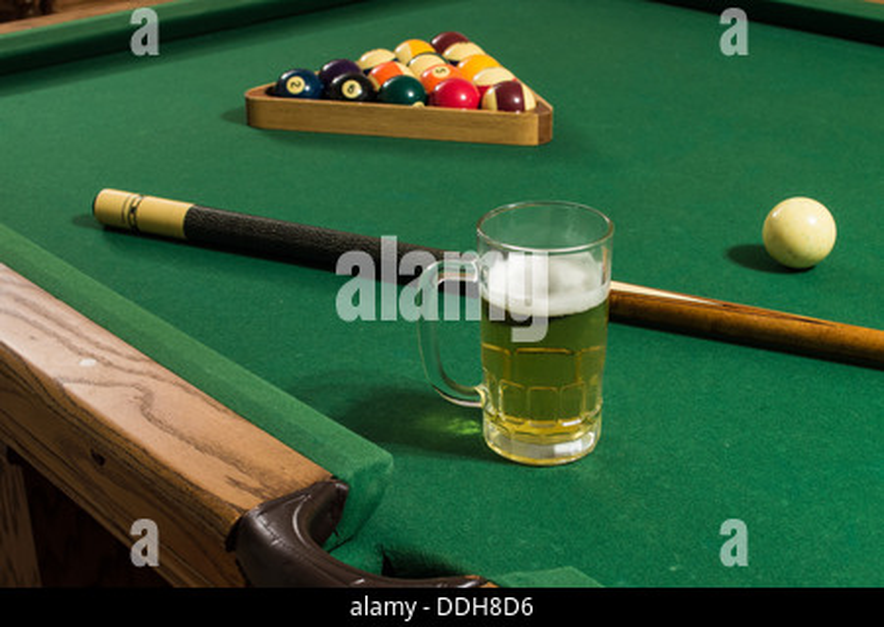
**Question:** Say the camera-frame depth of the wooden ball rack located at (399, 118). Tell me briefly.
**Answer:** Somewhere near 1.67m.

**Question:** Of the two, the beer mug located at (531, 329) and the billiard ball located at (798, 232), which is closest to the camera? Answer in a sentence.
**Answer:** The beer mug is the nearer one.

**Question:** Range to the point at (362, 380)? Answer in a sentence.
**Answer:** I'd say 1.22m.

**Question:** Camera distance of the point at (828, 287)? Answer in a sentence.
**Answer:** It's roughly 1.33m from the lens.

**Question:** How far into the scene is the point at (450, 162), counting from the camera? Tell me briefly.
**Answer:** Estimated at 1.61m.

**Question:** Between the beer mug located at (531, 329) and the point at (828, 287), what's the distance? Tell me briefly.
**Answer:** roughly 0.34m

